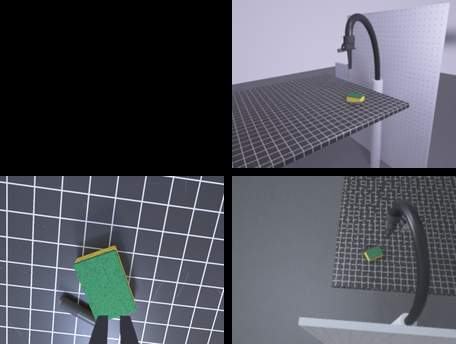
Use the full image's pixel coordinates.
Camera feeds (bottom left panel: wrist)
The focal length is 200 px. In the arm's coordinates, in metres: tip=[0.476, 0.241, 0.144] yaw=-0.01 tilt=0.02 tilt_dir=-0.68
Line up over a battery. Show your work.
Battery: at (77, 311)
Going straight down, the gripper lands at: (112, 255)
Gap right in the picture ≈ -0.053 m
Gap up in the picture ≈ -0.093 m
Picture right, in the arm's axes = (cos(yaw), sin(yaw)) = (cos(-0.01), sin(-0.01)) = (1.000, -0.010)
Picture up, in the arm's axes = (-sin(yaw), cos(yaw)) = (0.010, 1.000)
Move = gap right · picture right + gap up · picture up = -0.053 · (1.000, -0.010) + (-0.093) · (0.010, 1.000) = (-0.054, -0.092) m
Target = tip + move = (0.476, 0.241) + (-0.054, -0.092) = (0.422, 0.149) m
Distance to move = √((-0.054)² + (-0.092)²) = 0.107 m
Lined up to begin with (within 0.02 m)? 0.107 ≥ 0.02, so no
